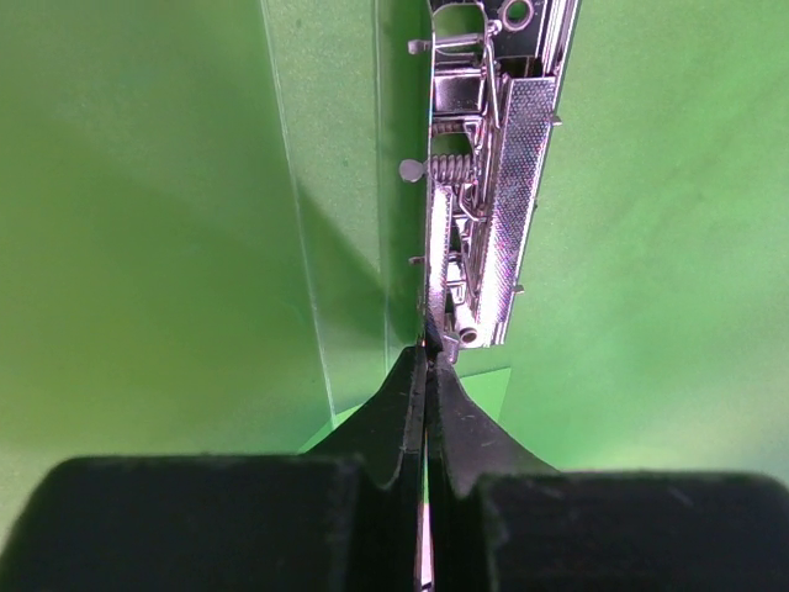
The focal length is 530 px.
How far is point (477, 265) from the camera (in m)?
0.132
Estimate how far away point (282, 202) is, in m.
0.108
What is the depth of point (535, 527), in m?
0.031
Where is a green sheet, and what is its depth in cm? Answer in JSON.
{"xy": [155, 209], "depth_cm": 10.1}
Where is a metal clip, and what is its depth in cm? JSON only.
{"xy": [497, 67], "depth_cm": 9.8}
